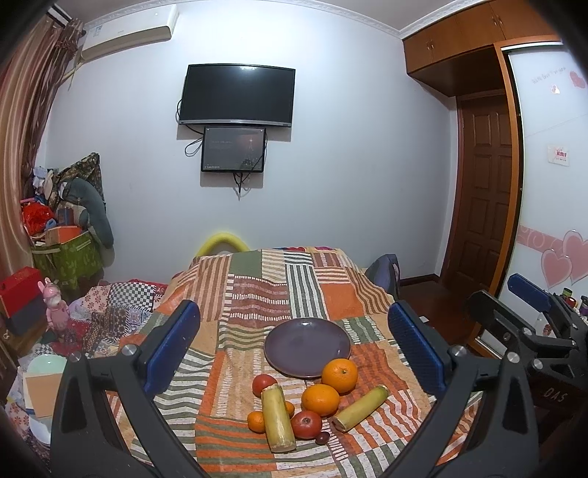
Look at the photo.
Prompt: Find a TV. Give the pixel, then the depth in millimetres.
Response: <237, 96>, 1178mm

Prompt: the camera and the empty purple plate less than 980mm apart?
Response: yep

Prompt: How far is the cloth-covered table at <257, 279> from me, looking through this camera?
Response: Around 693mm.

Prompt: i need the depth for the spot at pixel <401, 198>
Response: About 1761mm.

